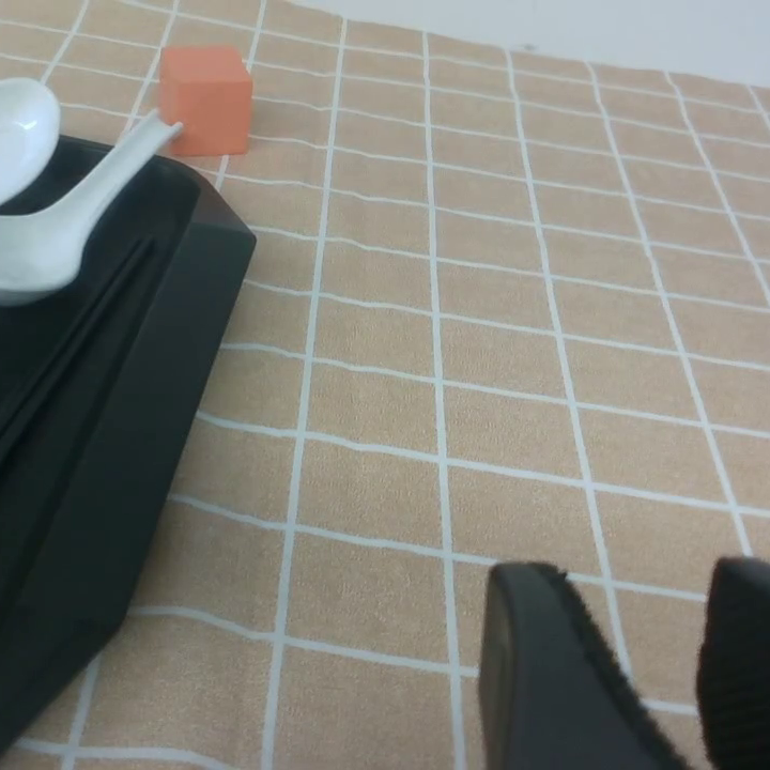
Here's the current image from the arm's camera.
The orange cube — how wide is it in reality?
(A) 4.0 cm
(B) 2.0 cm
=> (A)
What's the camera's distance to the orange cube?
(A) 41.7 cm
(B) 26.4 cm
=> (A)
